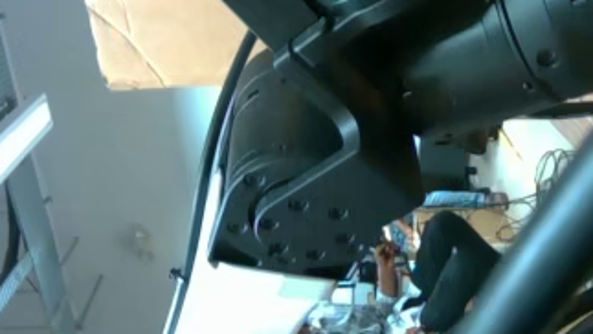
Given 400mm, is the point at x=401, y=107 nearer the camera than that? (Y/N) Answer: Y
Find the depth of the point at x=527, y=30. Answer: about 157mm
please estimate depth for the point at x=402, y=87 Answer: about 187mm
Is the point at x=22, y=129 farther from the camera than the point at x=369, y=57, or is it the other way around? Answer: the point at x=22, y=129
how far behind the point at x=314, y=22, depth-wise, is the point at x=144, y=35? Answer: about 673mm
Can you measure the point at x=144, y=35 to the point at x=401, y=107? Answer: about 712mm
